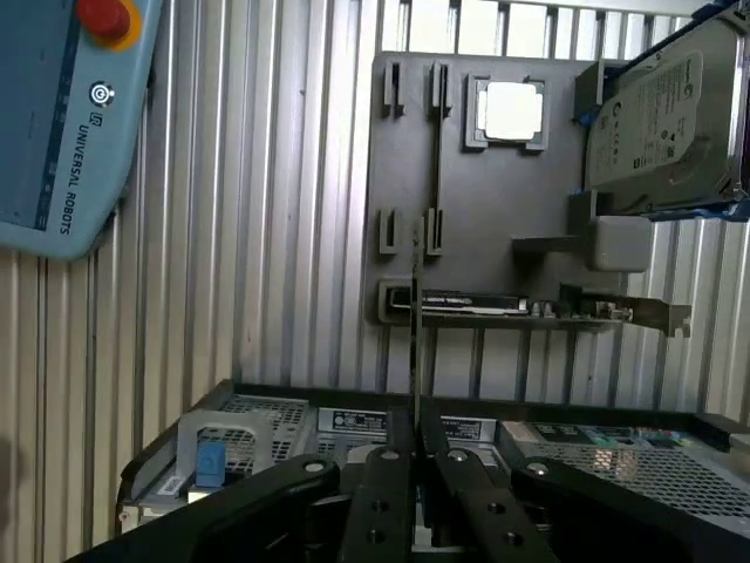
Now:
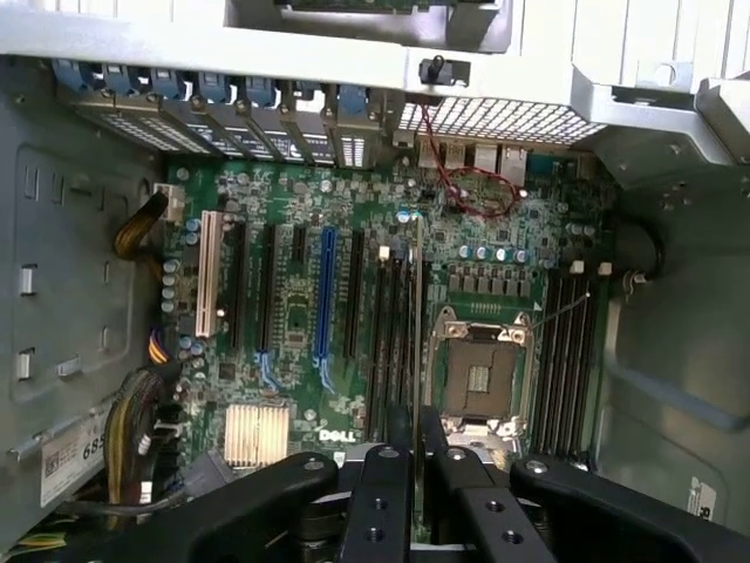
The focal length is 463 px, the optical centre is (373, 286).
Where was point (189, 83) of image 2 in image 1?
hidden
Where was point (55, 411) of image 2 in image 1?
out of view
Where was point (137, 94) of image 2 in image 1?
hidden
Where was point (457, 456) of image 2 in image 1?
on the gripper
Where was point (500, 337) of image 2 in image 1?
out of view
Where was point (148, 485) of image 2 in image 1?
out of view
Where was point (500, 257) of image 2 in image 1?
hidden
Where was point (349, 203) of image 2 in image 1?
hidden
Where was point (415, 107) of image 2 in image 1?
hidden
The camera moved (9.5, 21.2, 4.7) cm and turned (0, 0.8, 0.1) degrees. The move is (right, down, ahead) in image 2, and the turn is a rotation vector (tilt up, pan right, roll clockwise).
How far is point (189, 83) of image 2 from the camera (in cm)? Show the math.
Match in image 1: hidden, so can't triangulate
Estimated depth ≈ 20.3 cm
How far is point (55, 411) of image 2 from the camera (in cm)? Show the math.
Match in image 1: out of view, so can't triangulate
Estimated depth ≈ 23.2 cm
